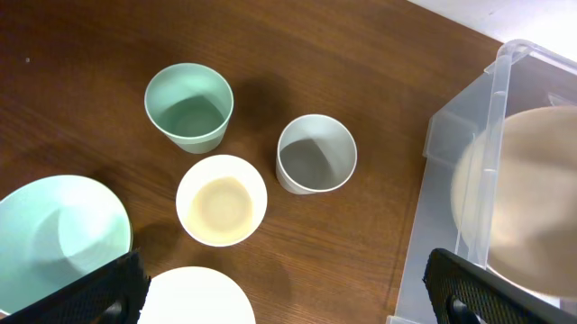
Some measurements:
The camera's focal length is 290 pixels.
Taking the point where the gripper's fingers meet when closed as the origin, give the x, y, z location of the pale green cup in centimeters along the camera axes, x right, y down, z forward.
(-10.9, -10.3, 23.0)
